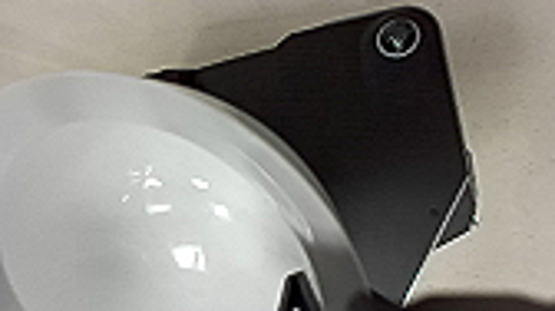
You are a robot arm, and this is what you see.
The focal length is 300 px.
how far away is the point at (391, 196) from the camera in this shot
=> 37cm
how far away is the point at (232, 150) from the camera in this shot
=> 15cm
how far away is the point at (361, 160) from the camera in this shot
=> 39cm
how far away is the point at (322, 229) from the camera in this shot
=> 14cm
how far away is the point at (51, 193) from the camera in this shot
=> 16cm
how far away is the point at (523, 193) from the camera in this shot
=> 58cm
